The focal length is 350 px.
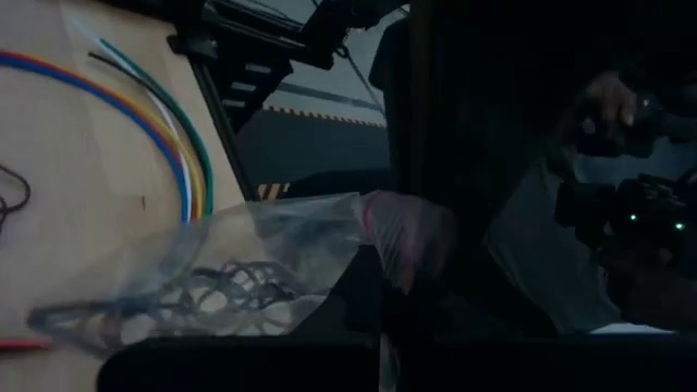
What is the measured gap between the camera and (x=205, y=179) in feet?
1.13

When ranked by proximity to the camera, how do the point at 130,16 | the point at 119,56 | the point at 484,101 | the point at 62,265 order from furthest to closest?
the point at 130,16 → the point at 119,56 → the point at 62,265 → the point at 484,101

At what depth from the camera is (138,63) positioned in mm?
372

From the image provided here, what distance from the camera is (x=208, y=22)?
45.9cm

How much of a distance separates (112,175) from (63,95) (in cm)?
8.7

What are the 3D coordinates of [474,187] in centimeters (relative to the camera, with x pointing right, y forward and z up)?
(3.5, 10.0, 0.3)

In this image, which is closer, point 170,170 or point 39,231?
point 39,231

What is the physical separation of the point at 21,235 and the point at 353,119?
6.567 feet

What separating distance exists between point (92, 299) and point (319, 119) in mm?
1743

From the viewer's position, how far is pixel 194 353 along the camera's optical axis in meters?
0.04

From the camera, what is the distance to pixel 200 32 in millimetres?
457

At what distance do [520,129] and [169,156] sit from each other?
0.32 meters

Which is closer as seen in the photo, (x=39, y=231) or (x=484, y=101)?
(x=484, y=101)

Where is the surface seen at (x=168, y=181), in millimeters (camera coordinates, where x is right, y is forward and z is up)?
(-167, 320, 16)

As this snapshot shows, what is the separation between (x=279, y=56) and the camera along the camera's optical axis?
1.861 feet

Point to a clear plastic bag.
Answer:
(234, 277)

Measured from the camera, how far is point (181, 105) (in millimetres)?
380

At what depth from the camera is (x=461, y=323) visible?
2.42 inches
